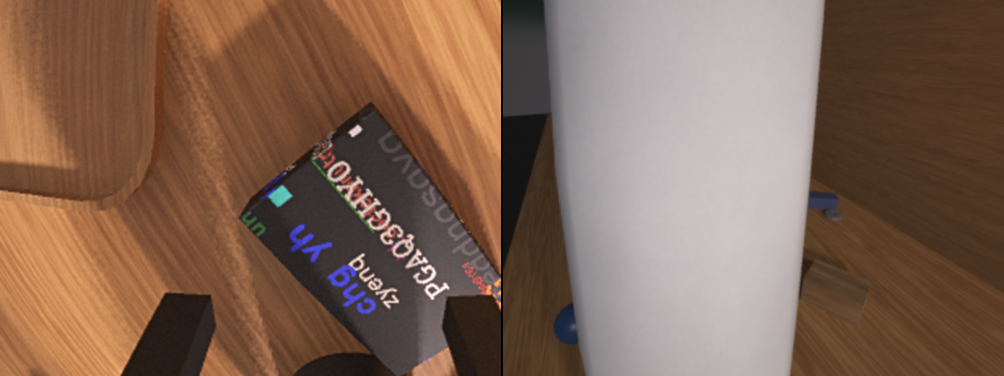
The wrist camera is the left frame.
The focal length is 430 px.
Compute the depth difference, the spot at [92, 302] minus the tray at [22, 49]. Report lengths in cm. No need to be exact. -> Roughly 4 centimeters
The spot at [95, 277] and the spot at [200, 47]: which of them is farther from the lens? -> The spot at [95, 277]
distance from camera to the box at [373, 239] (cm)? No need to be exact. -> Roughly 16 centimeters
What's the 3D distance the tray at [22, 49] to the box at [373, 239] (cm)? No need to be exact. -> Roughly 19 centimeters
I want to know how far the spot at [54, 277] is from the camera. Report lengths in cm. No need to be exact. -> Roughly 23 centimeters
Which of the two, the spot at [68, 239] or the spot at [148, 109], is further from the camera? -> The spot at [68, 239]
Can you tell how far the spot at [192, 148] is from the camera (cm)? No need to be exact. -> Roughly 19 centimeters
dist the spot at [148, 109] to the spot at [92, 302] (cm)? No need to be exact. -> Roughly 12 centimeters
